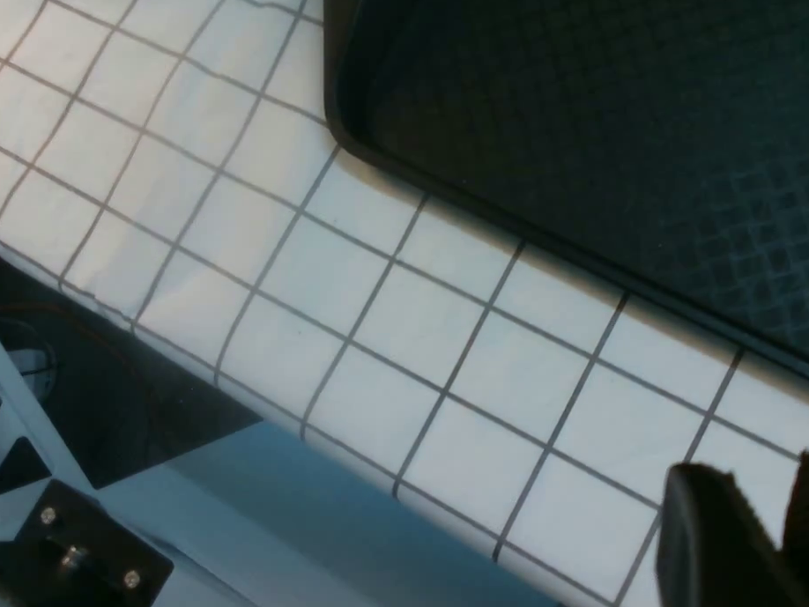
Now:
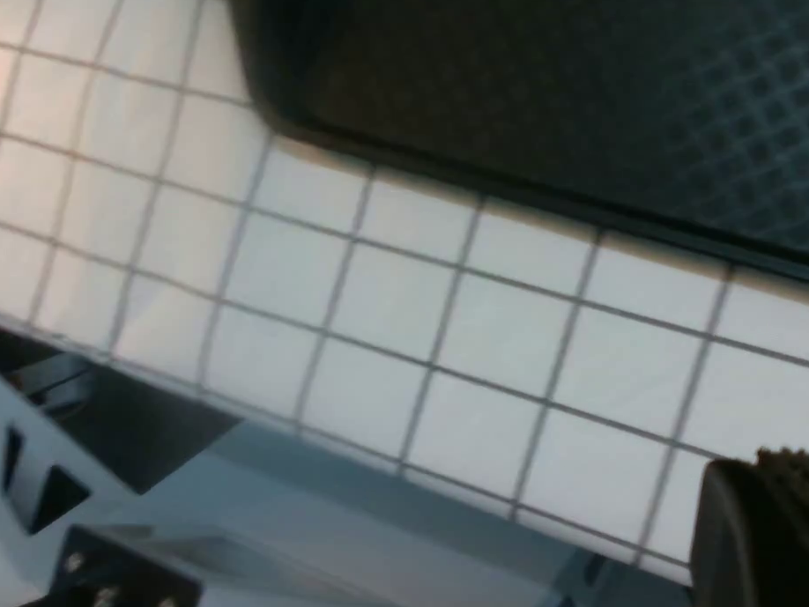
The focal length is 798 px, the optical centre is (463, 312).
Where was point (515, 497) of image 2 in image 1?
[503, 534]
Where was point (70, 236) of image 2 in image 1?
[121, 203]
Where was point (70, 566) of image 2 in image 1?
[43, 518]
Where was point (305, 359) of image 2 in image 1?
[325, 363]
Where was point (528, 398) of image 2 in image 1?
[531, 440]
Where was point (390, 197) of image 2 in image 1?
[434, 229]
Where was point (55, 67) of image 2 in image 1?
[144, 50]
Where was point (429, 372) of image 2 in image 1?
[441, 397]
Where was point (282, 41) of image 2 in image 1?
[367, 72]
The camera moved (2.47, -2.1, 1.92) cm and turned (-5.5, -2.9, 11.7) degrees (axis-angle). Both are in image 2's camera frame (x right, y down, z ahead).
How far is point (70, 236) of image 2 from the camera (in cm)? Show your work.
In image 1: (121, 203)
Lens distortion: small
With the camera's turn undone = (121, 203) rotated by (5.5, 2.9, -11.7) degrees = (141, 195)
Shift in x = 141 - 70 = 71 px
Pixels from centre = 141 - 463 = -322 px
Depth = (focal length · move right - pixels from centre · move ahead) / shift = (798 · 2.47 - (-322) · 1.92) / 71 = (1971.06 - (-618.24)) / 71 = 2589.3 / 71 = 36.5 cm
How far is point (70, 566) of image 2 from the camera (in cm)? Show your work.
In image 1: (43, 518)
Lens distortion: small
With the camera's turn undone = (43, 518) rotated by (5.5, 2.9, -11.7) degrees = (142, 507)
Shift in x = 142 - 70 = 72 px
Pixels from centre = 142 - 463 = -321 px
Depth = (focal length · move right - pixels from centre · move ahead) / shift = (798 · 2.47 - (-321) · 1.92) / 72 = (1971.06 - (-616.32)) / 72 = 2587.38 / 72 = 35.9 cm
